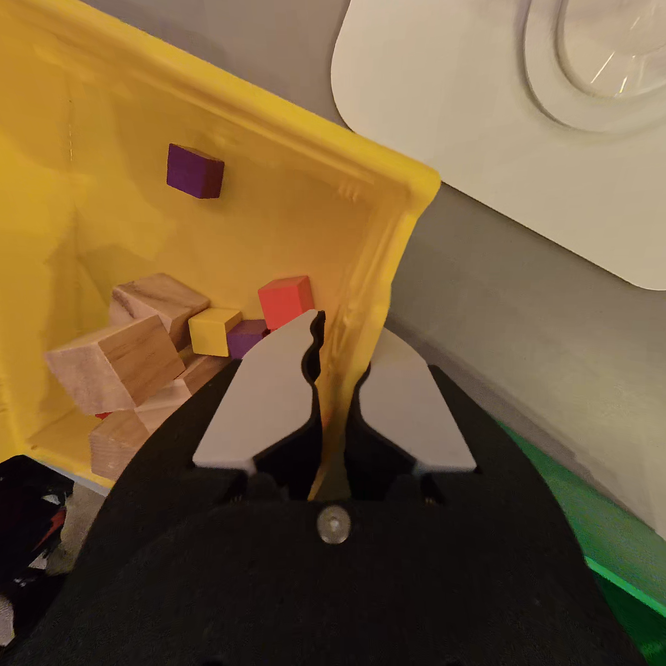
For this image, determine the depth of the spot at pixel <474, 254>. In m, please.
I'd say 0.165 m.
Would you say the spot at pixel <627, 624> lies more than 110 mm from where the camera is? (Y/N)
Y.
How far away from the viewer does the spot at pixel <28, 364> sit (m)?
I'd estimate 0.192 m.
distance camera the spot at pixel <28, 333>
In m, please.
The camera is 0.186 m from the spot at pixel <28, 333>.
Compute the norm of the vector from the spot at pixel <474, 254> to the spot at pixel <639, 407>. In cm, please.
Straight line: 14.8 cm.
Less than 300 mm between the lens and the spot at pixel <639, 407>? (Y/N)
Y.
